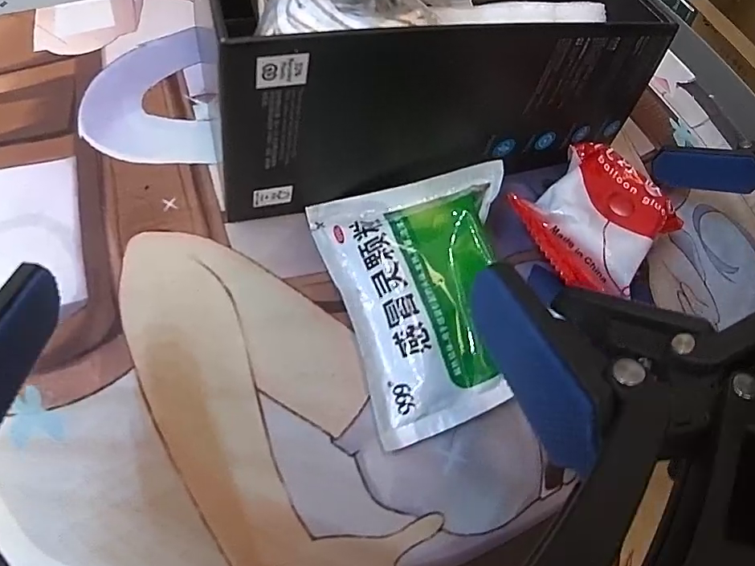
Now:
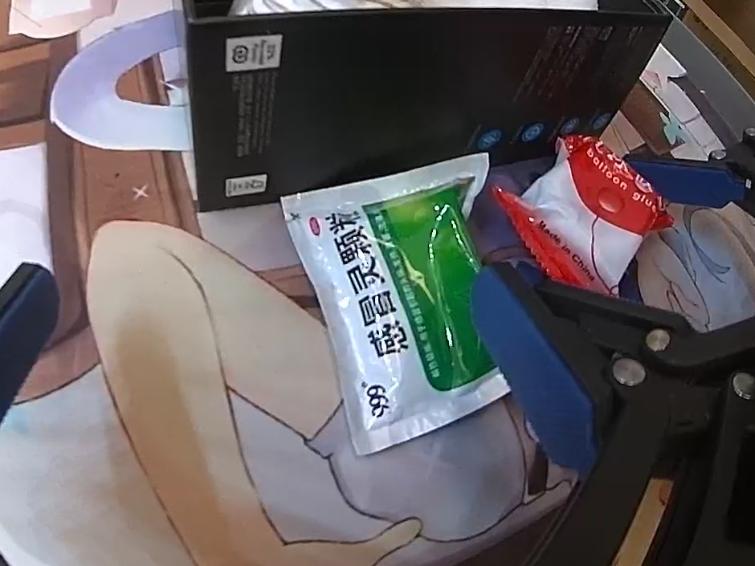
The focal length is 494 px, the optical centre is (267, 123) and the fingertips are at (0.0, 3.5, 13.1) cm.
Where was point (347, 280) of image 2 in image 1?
[372, 285]
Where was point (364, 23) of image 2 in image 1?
[385, 41]
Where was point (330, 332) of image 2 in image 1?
[356, 335]
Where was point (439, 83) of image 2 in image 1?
[455, 96]
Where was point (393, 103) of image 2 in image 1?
[412, 116]
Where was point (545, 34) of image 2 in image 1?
[555, 46]
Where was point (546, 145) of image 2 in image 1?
[559, 153]
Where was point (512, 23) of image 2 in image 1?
[523, 37]
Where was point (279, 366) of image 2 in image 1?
[306, 368]
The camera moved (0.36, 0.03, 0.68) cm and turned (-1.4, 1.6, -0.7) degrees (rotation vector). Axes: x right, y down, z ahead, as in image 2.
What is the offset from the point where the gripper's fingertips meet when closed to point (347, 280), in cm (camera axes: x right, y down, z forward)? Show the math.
Match in image 1: (372, 285)
Lens distortion: small
With the camera's turn undone = (372, 285) rotated by (1.4, -1.6, 0.7) degrees = (355, 272)
Parallax in x = 355 - 347 = 8 px, too small to triangulate
Depth by eye ≈ 13.9 cm
Right of the camera ≈ 2.4 cm
Down from the camera ≈ 4.6 cm
Offset = (right, down, depth) - fingertips = (2.4, 4.6, 13.9) - (0.0, 3.5, 13.1) = (2.4, 1.1, 0.8) cm
Between the fingers? maybe
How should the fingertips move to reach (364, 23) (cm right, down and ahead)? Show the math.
Match in image 1: (385, 41)
Lens distortion: small
With the camera's turn undone = (385, 41) rotated by (1.4, -1.6, 0.7) degrees = (372, 30)
Parallax in x = 372 - 364 = 8 px, too small to triangulate
Depth by eye ≈ 11.4 cm
Right of the camera = (x - centre x) × depth / focal length = (364 - 267) × 11.4 / 494 = 2.2 cm
Down from the camera = (y - centre y) × depth / focal length = (23 - 123) × 11.4 / 494 = -2.3 cm
Offset = (right, down, depth) - fingertips = (2.2, -2.3, 11.4) - (0.0, 3.5, 13.1) = (2.2, -5.8, -1.7) cm
Between the fingers? no
